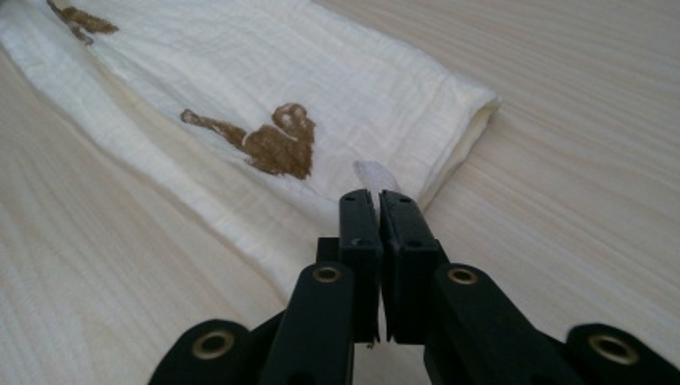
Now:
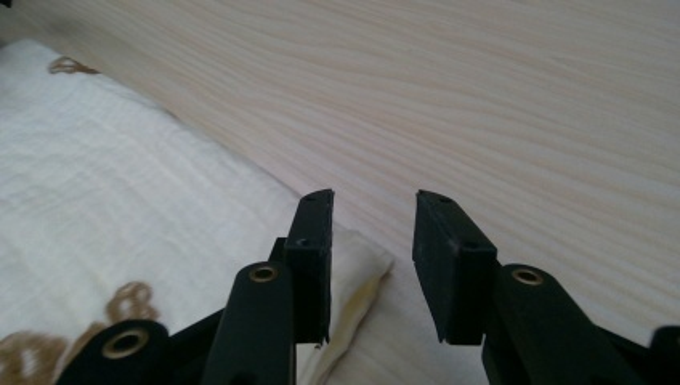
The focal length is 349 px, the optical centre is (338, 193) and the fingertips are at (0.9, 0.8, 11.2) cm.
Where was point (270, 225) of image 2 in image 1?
[401, 69]
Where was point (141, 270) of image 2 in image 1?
[294, 97]
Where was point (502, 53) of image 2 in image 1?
out of view
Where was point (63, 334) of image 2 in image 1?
[240, 127]
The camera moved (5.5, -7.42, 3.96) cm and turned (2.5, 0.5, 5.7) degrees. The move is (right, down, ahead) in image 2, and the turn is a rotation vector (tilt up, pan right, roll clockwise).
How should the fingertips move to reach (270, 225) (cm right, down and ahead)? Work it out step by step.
Same point in image 1: (401, 69)
Lens distortion: small
Corrected for the turn = (401, 69) rotated by (-2.5, -0.5, -5.7) degrees = (385, 81)
Disparity in y = 81 - 225 = -144 px
Pixels from centre = 81 - 193 = -112 px
Depth = (focal length * move down - pixels from centre * move ahead) / disparity = (349 * (-7.42) - (-112) * 3.96) / (-144) = (-2589.58 - (-443.52)) / (-144) = -2146.06 / (-144) = 14.9 cm
Right of the camera = (x - centre x) * depth / focal length = (270 - 338) * 14.9 / 349 = -2.9 cm
Down from the camera = (y - centre y) * depth / focal length = (225 - 193) * 14.9 / 349 = 1.4 cm
Offset = (right, down, depth) - fingertips = (-2.9, 1.4, 14.9) - (0.9, 0.8, 11.2) = (-3.8, 0.6, 3.7) cm
Between the fingers? no
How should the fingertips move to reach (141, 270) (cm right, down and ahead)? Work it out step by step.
Same point in image 1: (294, 97)
Lens distortion: small
Corrected for the turn = (294, 97) rotated by (-2.5, -0.5, -5.7) degrees = (283, 118)
Disparity in y = 118 - 270 = -152 px
Pixels from centre = 118 - 193 = -75 px
Depth = (focal length * move down - pixels from centre * move ahead) / disparity = (349 * (-7.42) - (-75) * 3.96) / (-152) = (-2589.58 - (-297)) / (-152) = -2292.58 / (-152) = 15.1 cm
Right of the camera = (x - centre x) * depth / focal length = (141 - 338) * 15.1 / 349 = -8.5 cm
Down from the camera = (y - centre y) * depth / focal length = (270 - 193) * 15.1 / 349 = 3.3 cm
Offset = (right, down, depth) - fingertips = (-8.5, 3.3, 15.1) - (0.9, 0.8, 11.2) = (-9.4, 2.5, 3.9) cm
Between the fingers? no
